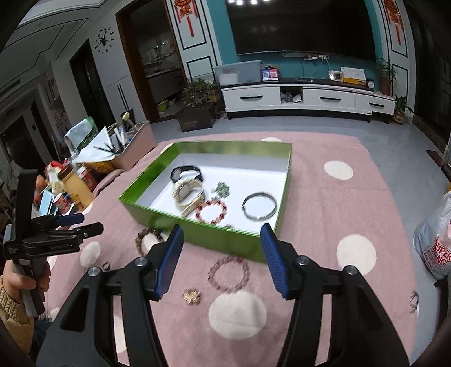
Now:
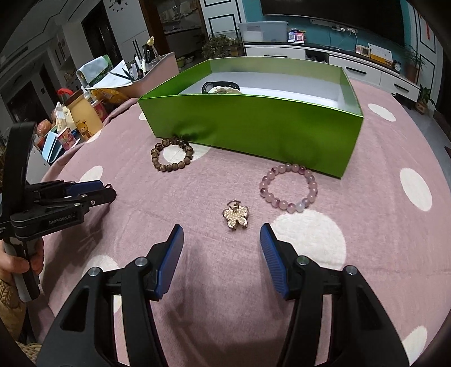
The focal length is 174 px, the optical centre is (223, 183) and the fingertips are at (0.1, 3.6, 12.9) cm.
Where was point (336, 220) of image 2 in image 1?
[261, 298]
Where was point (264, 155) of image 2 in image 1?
[215, 248]
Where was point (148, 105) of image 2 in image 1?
[127, 205]
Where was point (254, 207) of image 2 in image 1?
[204, 289]
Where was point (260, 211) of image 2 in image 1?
[208, 292]
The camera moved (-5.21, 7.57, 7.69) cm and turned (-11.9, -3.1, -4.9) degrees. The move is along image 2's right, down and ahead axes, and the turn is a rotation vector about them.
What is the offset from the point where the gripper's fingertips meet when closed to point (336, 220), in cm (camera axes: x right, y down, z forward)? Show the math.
Match in image 1: (261, 298)
Lens distortion: too large to triangulate
Depth by eye: about 12.8 cm
Right of the camera: about 10.1 cm
Down from the camera: about 3.3 cm
From the fingertips = (right, down, depth) - fingertips = (10.1, 3.3, 12.8) - (0.1, 3.6, 12.9) = (10.0, -0.3, -0.1) cm
Between the fingers? no
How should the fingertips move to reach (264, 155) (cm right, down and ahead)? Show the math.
Match in image 1: (215, 248)
Lens distortion: too large to triangulate
Depth by eye: about 18.6 cm
Right of the camera = (x - centre x) * depth / focal length = (264 - 223) * 18.6 / 174 = 4.4 cm
Down from the camera = (y - centre y) * depth / focal length = (155 - 183) * 18.6 / 174 = -3.0 cm
From the fingertips = (right, down, depth) - fingertips = (4.4, -3.0, 18.6) - (0.1, 3.6, 12.9) = (4.3, -6.6, 5.7) cm
Between the fingers? no
